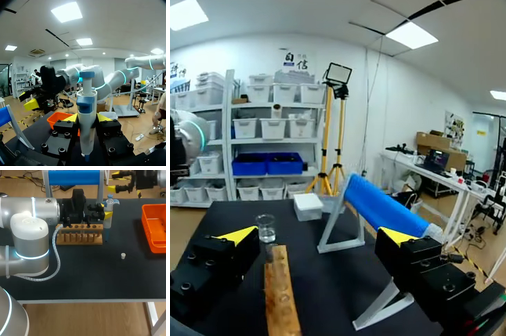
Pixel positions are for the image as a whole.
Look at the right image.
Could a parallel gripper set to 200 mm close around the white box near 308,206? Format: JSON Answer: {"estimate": true}
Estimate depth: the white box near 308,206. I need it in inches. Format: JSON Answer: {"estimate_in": 26.0}
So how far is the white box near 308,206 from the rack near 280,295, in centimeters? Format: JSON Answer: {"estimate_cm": 42.5}
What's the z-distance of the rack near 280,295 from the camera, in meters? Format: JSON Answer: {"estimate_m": 0.248}
